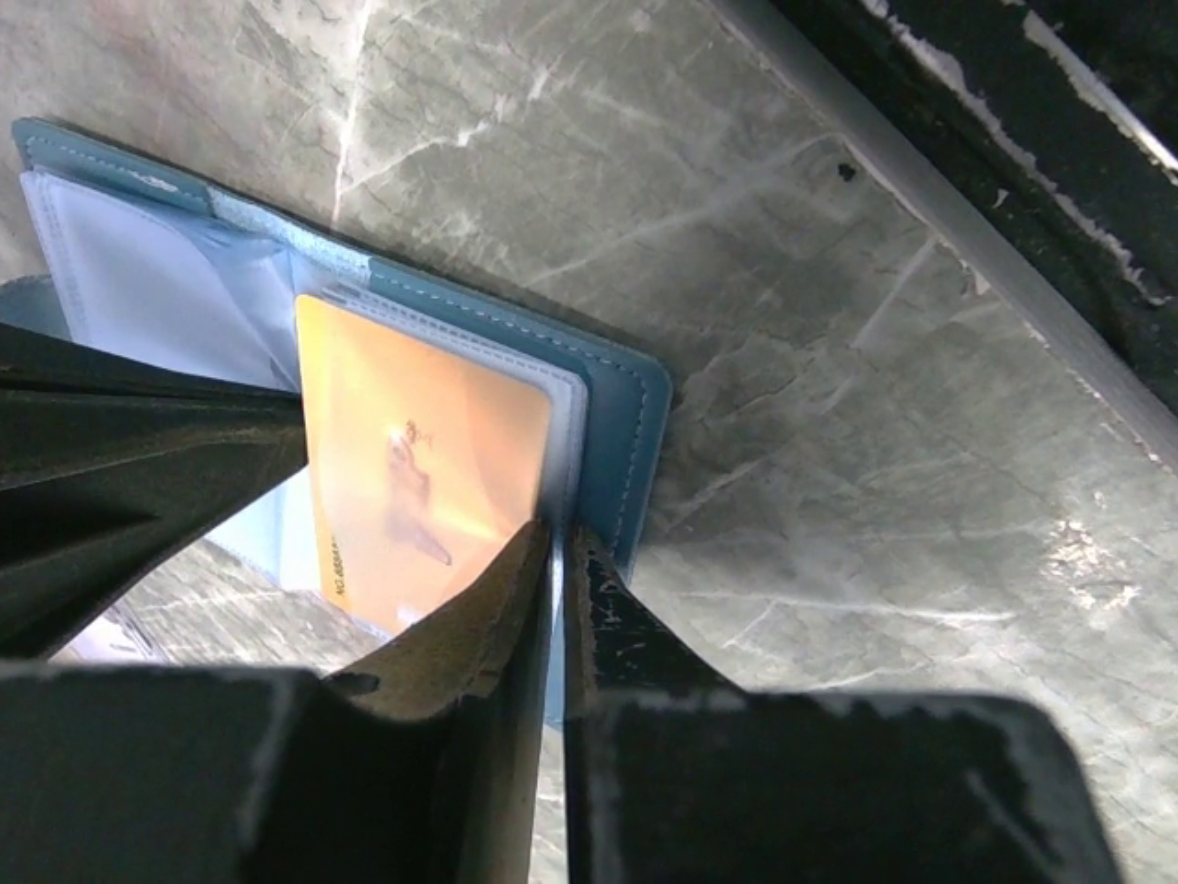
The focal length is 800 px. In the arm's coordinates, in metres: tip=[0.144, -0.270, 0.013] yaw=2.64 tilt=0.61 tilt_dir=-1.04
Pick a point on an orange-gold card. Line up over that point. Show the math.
Orange-gold card: at (429, 428)
Where the gripper would land: (578, 521)
Offset right in the picture ≈ -0.027 m
Offset up in the picture ≈ 0.017 m
Picture right, in the arm's axes = (cos(yaw), sin(yaw)) = (cos(2.64), sin(2.64)) = (-0.877, 0.481)
Picture up, in the arm's axes = (-sin(yaw), cos(yaw)) = (-0.481, -0.877)
Move = offset right × picture right + offset up × picture up = -0.027 × (-0.877, 0.481) + 0.017 × (-0.481, -0.877) = (0.016, -0.028) m
Target = tip + move = (0.144, -0.270) + (0.016, -0.028) = (0.160, -0.298) m
Distance to move = √(0.016² + (-0.028)²) = 0.032 m
Lined up before the move (within 0.02 m)? 0.032 ≥ 0.02, so no
